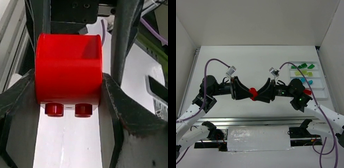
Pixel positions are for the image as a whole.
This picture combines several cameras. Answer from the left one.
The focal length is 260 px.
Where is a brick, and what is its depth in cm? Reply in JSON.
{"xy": [68, 68], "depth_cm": 12.5}
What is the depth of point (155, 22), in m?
4.115
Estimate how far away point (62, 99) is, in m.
0.131
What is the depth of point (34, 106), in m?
0.121
